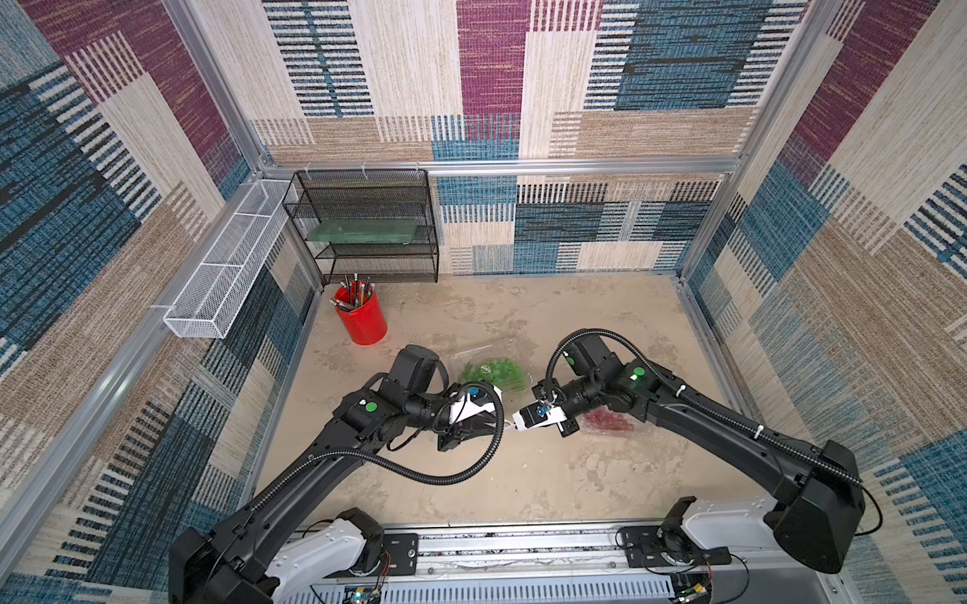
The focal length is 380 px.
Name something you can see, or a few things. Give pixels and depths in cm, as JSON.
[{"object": "black wire mesh shelf", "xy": [353, 222], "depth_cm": 109.2}, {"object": "aluminium base rail", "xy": [581, 563], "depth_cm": 74.1}, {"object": "pens in cup", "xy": [354, 294], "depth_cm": 101.1}, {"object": "green tray on shelf", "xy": [336, 231], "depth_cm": 100.0}, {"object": "red pen cup", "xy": [358, 307], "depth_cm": 97.2}]
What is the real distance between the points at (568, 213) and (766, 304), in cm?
54.5
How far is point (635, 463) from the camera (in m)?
0.860
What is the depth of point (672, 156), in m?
0.963
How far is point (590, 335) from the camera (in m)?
0.603
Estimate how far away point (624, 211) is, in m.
1.102
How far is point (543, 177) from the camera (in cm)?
101.5
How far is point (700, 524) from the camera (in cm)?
60.8
